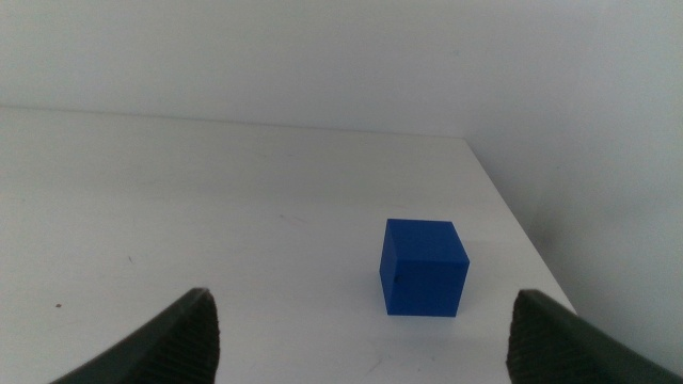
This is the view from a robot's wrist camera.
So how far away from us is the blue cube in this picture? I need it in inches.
12.7
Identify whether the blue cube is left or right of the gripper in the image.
right
